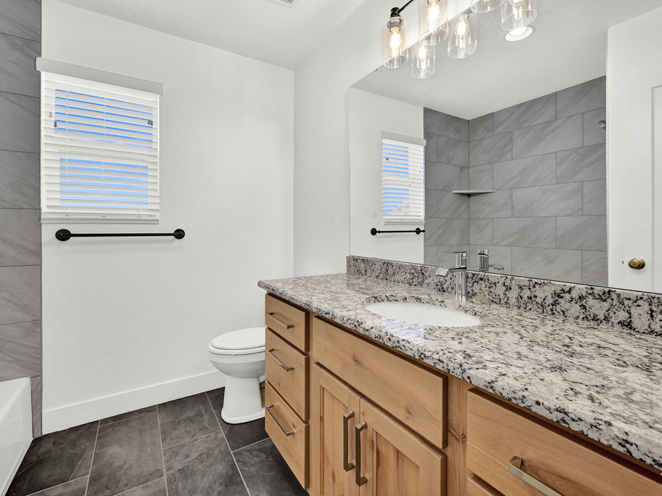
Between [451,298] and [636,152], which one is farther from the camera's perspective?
[451,298]

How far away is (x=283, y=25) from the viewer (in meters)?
2.02

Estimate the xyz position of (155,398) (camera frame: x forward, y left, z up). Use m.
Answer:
(2.08, 1.16, -0.99)

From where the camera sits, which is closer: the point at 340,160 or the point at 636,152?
the point at 636,152

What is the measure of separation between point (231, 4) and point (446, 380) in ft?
7.17

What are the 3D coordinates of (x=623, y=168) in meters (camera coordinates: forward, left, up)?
(0.87, -0.77, 0.21)

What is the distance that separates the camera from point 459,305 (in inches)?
43.7

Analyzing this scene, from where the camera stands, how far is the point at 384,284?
62.1 inches

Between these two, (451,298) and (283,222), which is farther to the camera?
(283,222)

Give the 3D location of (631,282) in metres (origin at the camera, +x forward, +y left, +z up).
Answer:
(0.86, -0.78, -0.09)

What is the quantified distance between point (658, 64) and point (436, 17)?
2.80 ft

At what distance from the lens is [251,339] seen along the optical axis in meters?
2.02

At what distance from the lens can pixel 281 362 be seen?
1436mm

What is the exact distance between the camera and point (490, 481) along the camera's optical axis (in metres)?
0.58

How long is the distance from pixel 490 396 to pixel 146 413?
2147 mm

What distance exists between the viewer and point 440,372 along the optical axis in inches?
28.0

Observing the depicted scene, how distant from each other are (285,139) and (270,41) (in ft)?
2.17

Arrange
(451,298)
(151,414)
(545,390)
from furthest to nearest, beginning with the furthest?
(151,414)
(451,298)
(545,390)

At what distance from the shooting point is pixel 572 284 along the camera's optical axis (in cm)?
95

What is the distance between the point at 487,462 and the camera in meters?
0.59

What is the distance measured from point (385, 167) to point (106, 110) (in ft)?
5.54

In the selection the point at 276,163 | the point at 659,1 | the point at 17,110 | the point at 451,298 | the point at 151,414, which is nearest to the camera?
the point at 659,1

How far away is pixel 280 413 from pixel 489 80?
5.30ft
